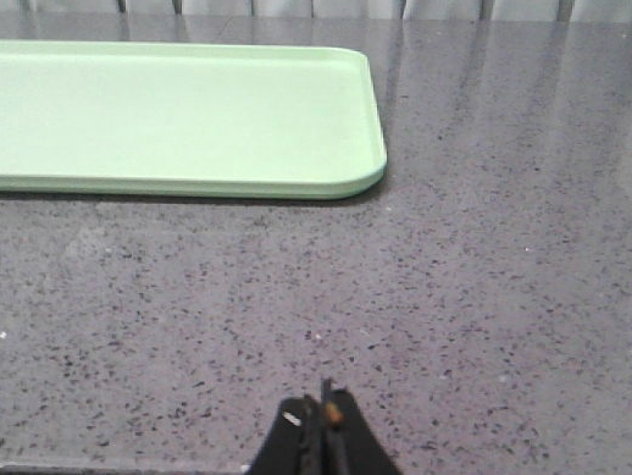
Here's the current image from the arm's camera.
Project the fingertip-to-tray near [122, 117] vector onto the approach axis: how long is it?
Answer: about 30 cm
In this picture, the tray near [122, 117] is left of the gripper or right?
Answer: left
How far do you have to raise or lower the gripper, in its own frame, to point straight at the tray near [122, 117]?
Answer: up 3 cm
